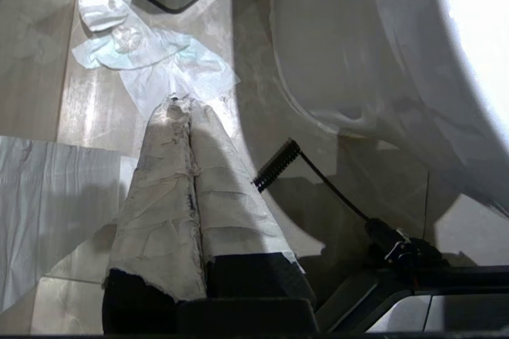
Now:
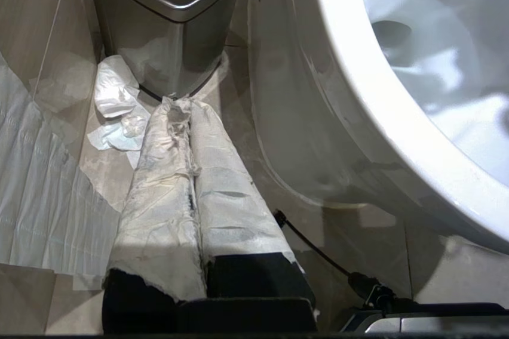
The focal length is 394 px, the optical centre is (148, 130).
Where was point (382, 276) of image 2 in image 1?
[396, 210]
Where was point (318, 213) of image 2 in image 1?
[333, 141]
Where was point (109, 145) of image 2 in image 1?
[98, 63]
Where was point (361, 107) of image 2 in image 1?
[463, 77]
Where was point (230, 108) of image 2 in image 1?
[244, 16]
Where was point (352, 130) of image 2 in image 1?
[432, 98]
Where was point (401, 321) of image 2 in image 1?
[432, 299]
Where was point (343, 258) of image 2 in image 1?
[357, 191]
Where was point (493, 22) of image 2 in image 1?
out of view
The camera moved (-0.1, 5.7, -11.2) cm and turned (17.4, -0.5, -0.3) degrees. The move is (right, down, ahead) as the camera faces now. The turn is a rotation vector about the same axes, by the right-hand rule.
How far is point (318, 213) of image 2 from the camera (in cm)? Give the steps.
In image 1: (333, 141)
Lens distortion: small
Without the rotation = (333, 141) rotated by (-17.4, 0.5, 0.3) degrees = (348, 267)
Disparity in y = 267 − 213 = 54 px
Pixels from centre = 267 − 130 = 137 px
Depth = (focal length × move down − pixels from centre × move ahead) / disparity = (394 × 5.7 − 137 × (-11.2)) / 54 = (2245.8 − (-1534.4)) / 54 = 3780.2 / 54 = 70.0 cm
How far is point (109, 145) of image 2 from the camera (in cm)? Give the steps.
In image 1: (98, 63)
Lens distortion: small
Without the rotation = (98, 63) rotated by (-17.4, 0.5, 0.3) degrees = (102, 183)
Disparity in y = 183 − 145 = 38 px
Pixels from centre = 183 − 130 = 53 px
Depth = (focal length × move down − pixels from centre × move ahead) / disparity = (394 × 5.7 − 53 × (-11.2)) / 38 = (2245.8 − (-593.6)) / 38 = 2839.4 / 38 = 74.7 cm
